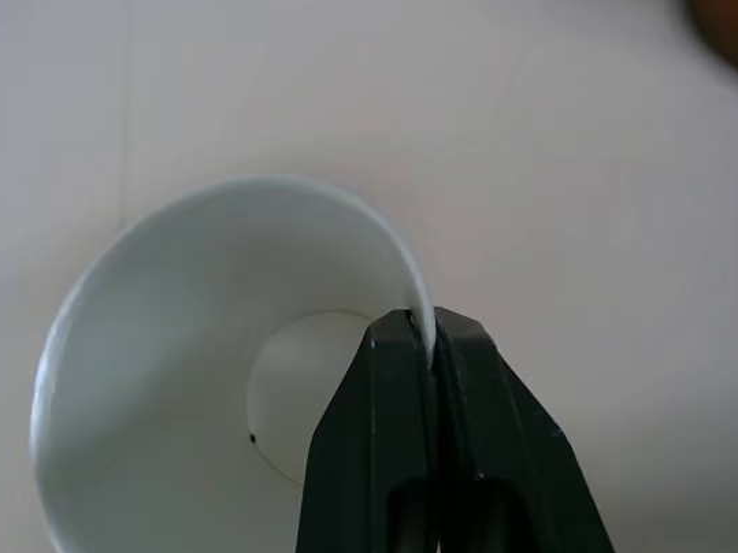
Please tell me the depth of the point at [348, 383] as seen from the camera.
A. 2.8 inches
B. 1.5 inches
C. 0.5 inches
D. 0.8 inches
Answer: A.
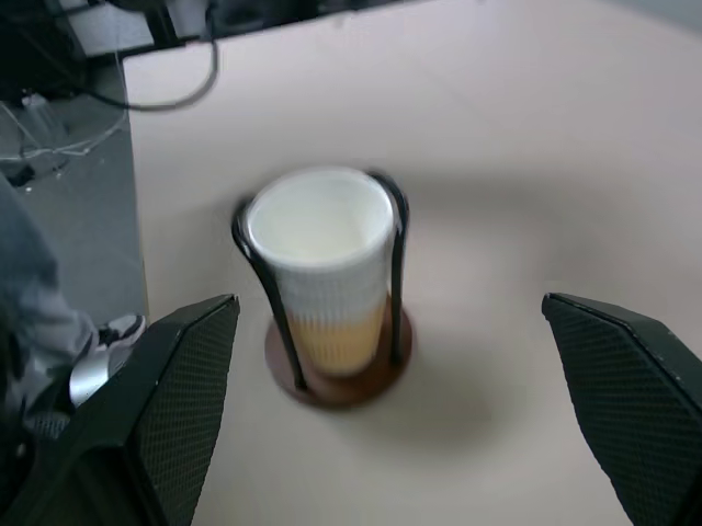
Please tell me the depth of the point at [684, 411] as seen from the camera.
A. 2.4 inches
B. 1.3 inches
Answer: A.
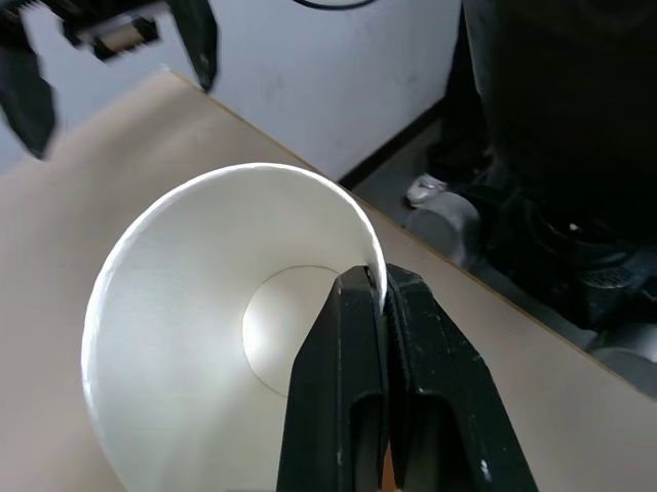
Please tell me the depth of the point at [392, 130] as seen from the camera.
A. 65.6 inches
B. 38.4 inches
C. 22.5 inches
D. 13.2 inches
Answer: B.
